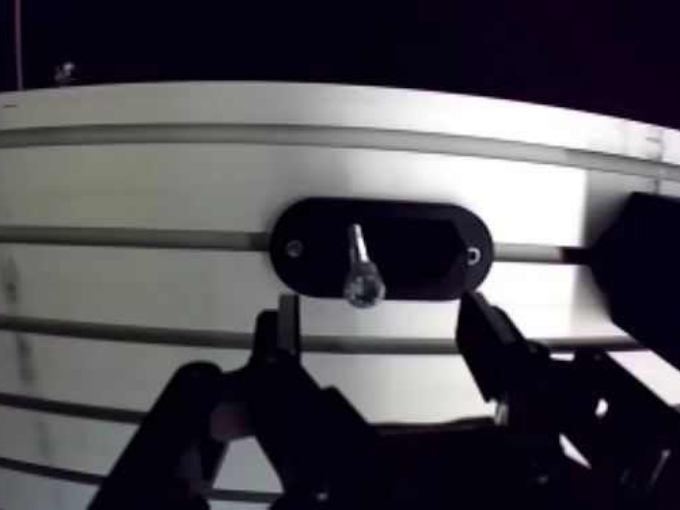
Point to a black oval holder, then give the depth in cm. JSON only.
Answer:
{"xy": [429, 252], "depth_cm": 23.2}

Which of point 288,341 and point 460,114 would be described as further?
point 460,114

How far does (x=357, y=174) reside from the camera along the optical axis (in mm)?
236

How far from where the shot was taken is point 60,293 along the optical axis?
0.24 m

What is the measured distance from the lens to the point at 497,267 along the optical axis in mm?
251

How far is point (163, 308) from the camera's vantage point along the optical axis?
24.4 cm

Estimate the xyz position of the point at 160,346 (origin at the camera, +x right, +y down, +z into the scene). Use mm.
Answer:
(-90, 46, 248)

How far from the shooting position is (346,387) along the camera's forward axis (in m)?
0.26

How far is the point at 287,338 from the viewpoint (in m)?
0.14

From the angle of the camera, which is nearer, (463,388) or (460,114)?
(460,114)

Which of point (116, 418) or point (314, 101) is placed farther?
point (116, 418)

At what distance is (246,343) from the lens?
256 mm

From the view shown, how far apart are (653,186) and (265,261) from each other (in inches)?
8.37

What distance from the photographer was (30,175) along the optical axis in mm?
223

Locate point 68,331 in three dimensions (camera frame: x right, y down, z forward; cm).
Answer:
(-14.3, 4.1, 24.7)

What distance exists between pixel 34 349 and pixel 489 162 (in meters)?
0.26

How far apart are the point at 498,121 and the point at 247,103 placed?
0.12m

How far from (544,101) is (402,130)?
76 millimetres
